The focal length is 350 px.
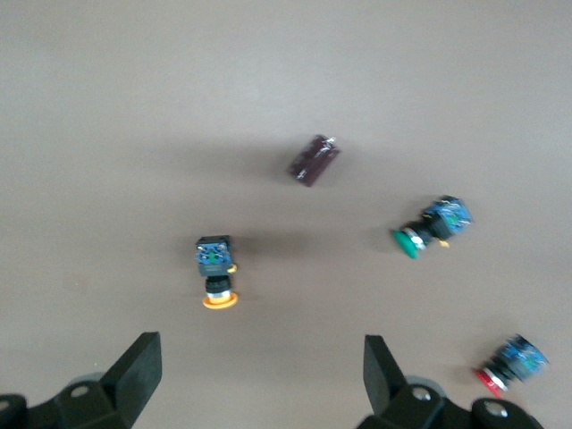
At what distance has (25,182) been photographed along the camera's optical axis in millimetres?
382

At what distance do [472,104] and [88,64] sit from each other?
0.406 m

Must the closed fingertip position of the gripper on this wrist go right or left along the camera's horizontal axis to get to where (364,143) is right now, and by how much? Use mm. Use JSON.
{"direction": "right", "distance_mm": 94}

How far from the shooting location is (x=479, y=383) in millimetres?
460

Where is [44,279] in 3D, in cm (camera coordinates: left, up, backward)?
(29.4, -7.6, -41.2)

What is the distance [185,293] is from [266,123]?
0.224 meters

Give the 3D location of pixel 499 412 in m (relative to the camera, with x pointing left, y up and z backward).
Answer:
(-0.057, -0.054, -0.093)

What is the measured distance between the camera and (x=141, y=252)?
1.330 ft

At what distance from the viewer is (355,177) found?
387 mm

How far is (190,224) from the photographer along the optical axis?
1.306ft

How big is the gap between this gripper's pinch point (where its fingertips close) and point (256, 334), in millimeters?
288

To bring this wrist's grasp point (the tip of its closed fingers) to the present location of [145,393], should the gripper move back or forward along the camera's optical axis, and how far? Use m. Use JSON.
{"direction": "back", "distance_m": 0.030}

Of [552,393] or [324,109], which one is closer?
[324,109]

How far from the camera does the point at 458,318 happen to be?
43.5 cm

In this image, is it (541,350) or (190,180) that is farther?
(541,350)

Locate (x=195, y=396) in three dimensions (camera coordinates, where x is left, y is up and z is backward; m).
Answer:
(0.124, -0.241, -0.458)

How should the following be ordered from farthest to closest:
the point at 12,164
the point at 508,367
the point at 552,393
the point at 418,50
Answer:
the point at 552,393, the point at 508,367, the point at 12,164, the point at 418,50

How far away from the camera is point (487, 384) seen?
0.434m

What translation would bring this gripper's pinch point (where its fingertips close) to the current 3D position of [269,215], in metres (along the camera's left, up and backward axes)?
(0.011, 0.060, -0.233)

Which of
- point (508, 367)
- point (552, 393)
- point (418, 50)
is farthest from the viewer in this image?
point (552, 393)

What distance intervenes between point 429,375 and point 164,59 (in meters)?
0.499

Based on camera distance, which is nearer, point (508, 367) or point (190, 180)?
point (190, 180)

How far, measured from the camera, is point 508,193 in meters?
0.395

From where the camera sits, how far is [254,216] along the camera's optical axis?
397mm

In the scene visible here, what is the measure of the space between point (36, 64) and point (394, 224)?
42.0 cm

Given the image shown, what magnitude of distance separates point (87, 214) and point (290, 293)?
9.96 inches

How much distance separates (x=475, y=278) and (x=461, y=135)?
17.5 centimetres
